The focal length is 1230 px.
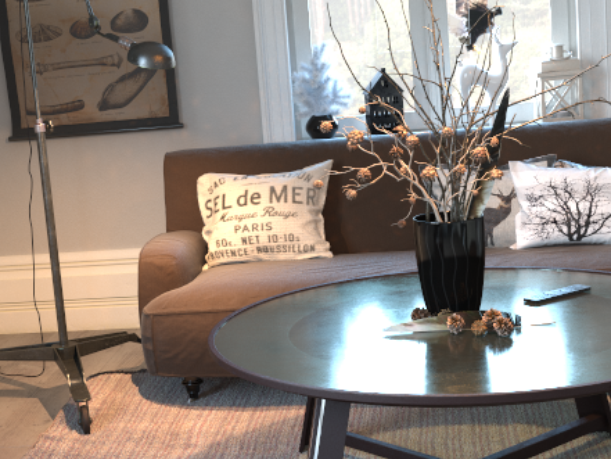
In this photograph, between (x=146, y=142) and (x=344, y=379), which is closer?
(x=344, y=379)

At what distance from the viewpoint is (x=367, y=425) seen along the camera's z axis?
3.90m

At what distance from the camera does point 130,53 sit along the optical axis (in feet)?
12.4

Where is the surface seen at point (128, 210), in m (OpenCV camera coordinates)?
(-0.79, -0.09, 5.40)

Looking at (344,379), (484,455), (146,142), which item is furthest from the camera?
(146,142)

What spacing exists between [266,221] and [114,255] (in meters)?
1.19

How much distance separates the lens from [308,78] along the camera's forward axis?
5.12 m

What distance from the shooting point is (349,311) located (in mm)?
3391

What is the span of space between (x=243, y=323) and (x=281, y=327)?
5.1 inches

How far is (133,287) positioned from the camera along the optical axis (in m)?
5.41

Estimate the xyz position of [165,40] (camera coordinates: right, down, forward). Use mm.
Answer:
(-597, -803, 5214)

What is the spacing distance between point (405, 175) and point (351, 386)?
713 mm

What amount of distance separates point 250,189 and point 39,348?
38.0 inches

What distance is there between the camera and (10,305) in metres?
5.48

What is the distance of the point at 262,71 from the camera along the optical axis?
5.20 m

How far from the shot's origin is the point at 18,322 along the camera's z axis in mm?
5488

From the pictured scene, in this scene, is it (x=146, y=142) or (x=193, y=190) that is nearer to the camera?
(x=193, y=190)

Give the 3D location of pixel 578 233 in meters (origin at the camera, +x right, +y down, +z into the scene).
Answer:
(0.92, 0.02, 4.28)

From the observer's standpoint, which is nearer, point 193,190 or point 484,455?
point 484,455

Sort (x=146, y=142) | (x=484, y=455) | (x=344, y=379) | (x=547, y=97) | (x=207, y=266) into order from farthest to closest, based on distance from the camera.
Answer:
(x=146, y=142) > (x=547, y=97) > (x=207, y=266) > (x=484, y=455) > (x=344, y=379)

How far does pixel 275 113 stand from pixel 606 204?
1.56m

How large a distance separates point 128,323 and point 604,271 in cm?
246

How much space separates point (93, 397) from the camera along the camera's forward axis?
4263 millimetres
